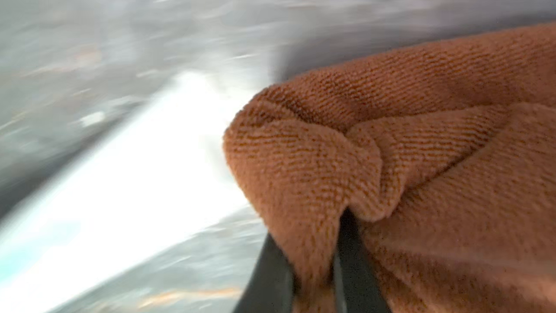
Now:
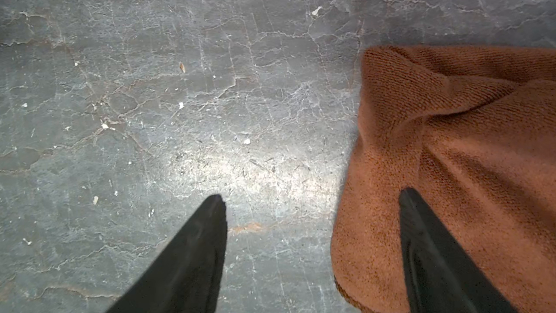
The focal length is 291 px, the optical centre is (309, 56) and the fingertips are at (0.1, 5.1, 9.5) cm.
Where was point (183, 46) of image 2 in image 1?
[83, 16]
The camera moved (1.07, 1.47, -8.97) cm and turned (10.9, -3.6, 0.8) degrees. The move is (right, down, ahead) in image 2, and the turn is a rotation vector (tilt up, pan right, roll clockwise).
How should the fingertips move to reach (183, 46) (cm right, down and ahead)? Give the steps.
Match in image 1: (83, 16)
Lens distortion: small
Without the rotation = (83, 16) rotated by (-10.9, 3.6, -0.8) degrees = (112, 75)
Disparity in x = 112 - 183 = -71 px
Pixels from centre = 112 - 309 = -197 px
Depth = (focal length × move right - pixels from centre × move ahead) / disparity = (291 × 1.07 - (-197) × (-8.97)) / (-71) = (311.37 - 1767.09) / (-71) = -1455.72 / (-71) = 20.5 cm
Right of the camera = (x - centre x) × depth / focal length = (183 - 309) × 20.5 / 291 = -8.9 cm
Down from the camera = (y - centre y) × depth / focal length = (46 - 56) × 20.5 / 291 = -0.7 cm
Offset = (right, down, depth) - fingertips = (-8.9, -0.7, 20.5) - (0.1, 5.1, 9.5) = (-9.0, -5.8, 11.0) cm
If I closed now, would that point be between the fingertips? no
